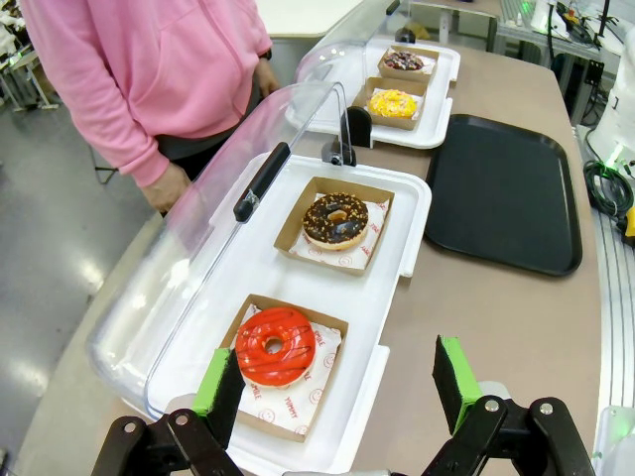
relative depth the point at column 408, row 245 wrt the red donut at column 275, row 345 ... 0.064 m
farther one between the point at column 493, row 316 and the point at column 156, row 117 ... the point at column 156, row 117
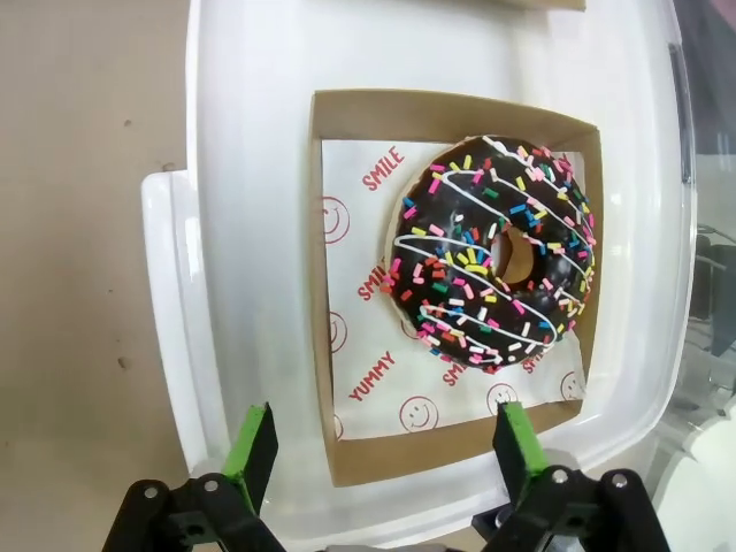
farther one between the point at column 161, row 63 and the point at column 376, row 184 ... the point at column 376, row 184
